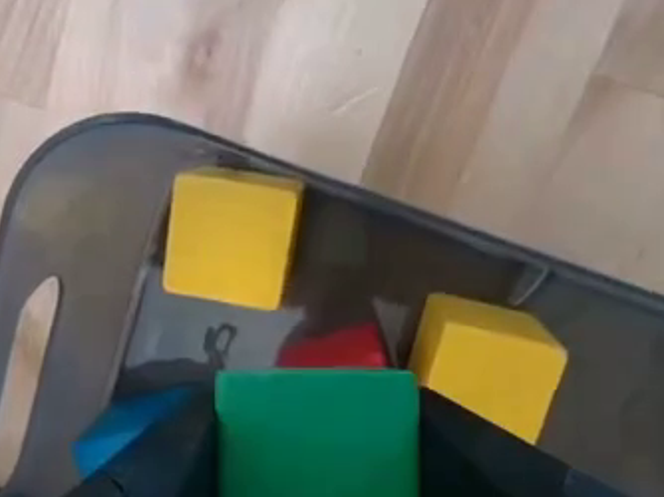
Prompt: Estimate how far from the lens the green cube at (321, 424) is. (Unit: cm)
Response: approximately 9.0 cm

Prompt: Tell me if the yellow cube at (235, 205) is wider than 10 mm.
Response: yes

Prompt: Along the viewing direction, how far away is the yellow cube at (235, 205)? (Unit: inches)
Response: approximately 6.1 in

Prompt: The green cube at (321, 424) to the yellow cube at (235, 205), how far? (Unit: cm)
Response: approximately 7.7 cm

